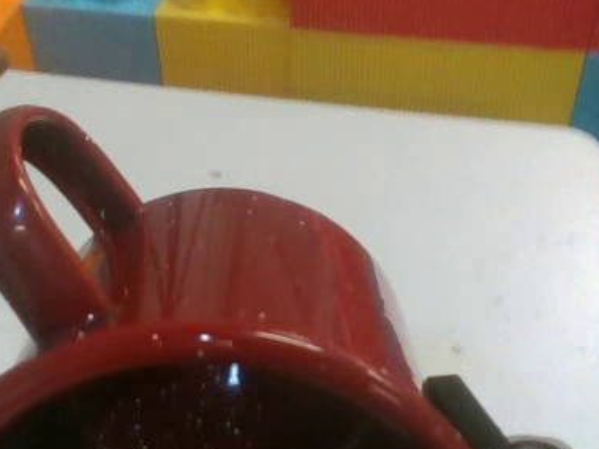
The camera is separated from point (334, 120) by seven hundred twenty-nine millimetres.
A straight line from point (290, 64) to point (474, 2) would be two hundred one millimetres long.
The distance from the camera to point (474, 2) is nine hundred forty-seven millimetres.
